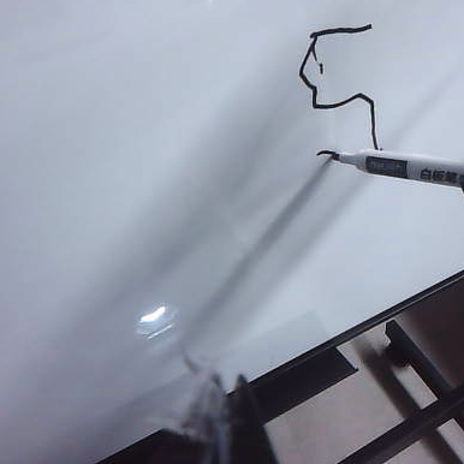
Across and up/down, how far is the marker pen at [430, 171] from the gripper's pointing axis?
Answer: Move the gripper 9.1 centimeters right and 6.2 centimeters down.
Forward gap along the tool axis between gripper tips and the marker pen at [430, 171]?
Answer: Estimated 19.9 centimeters.
